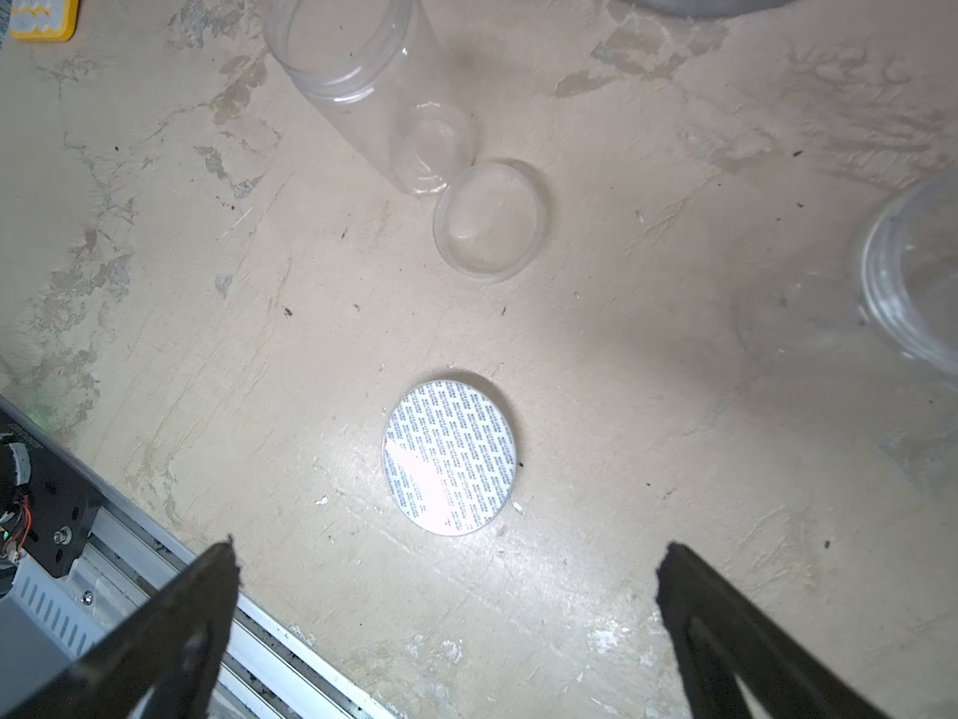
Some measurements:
Operator: The jar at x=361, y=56 to the right of fingertips?
A: Yes B: No
Robot: B
Operator: If someone slid the round lid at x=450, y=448 over to the jar, would it travel up or down in the frame?
A: down B: up
Robot: B
Operator: The round lid is fixed in place. Closer to the camera or farther from it: which way does the jar have to go to reach it?
A: farther B: closer
Robot: A
